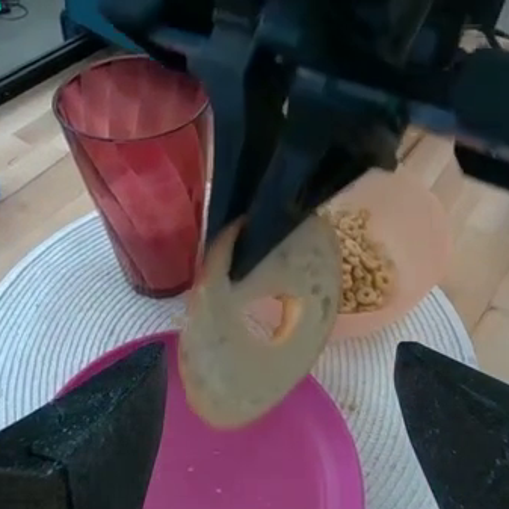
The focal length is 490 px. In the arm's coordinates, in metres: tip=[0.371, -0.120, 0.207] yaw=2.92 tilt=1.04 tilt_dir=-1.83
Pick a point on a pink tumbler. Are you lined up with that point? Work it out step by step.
Pink tumbler: at (136, 174)
Where the gripper would land if lowered straight down: below the image
Offset right in the image ≈ -0.063 m
Offset up in the image ≈ 0.163 m
Image right, in the arm's axes = (cos(yaw), sin(yaw)) = (cos(2.92), sin(2.92)) = (-0.976, 0.220)
Image up, in the arm's axes = (-sin(yaw), cos(yaw)) = (-0.220, -0.976)
Move = offset right × image right + offset up × image up = -0.063 × (-0.976, 0.220) + 0.163 × (-0.220, -0.976) = (0.026, -0.173) m
Goal = tip + move = (0.371, -0.120) + (0.026, -0.173) = (0.397, -0.293) m
Distance to move = √(0.026² + (-0.173)²) = 0.175 m
Lined up (within 0.02 m)? 0.175 ≥ 0.02, so no
